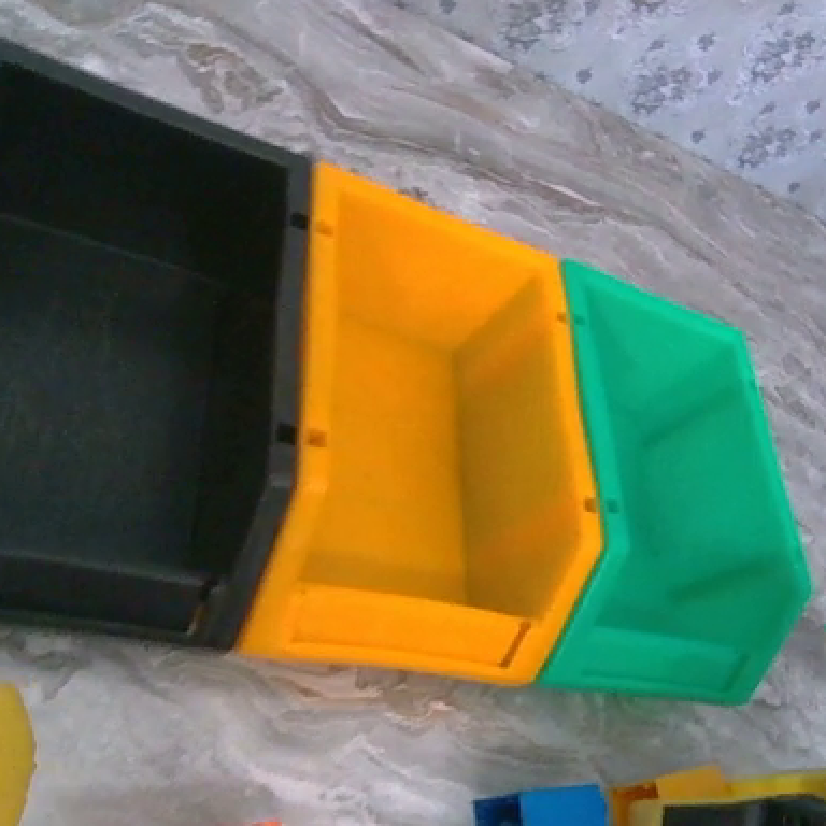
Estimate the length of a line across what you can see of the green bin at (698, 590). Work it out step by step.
Real span ≈ 18.4 cm
Opposite edges: (671, 697), (693, 313)
Span in pixels = √((693 − 671)² + (697 − 313)²) = 385 px
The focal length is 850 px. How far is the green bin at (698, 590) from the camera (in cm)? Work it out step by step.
Distance = focal length × real span / span in pixels = 850 × 18.4 / 385 = 40.6 cm
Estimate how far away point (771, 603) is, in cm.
37.7
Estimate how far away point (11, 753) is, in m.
0.090
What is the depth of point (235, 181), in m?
0.322
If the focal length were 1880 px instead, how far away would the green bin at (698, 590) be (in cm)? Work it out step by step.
Distance = focal length × real span / span in pixels = 1880 × 18.4 / 385 = 89.8 cm
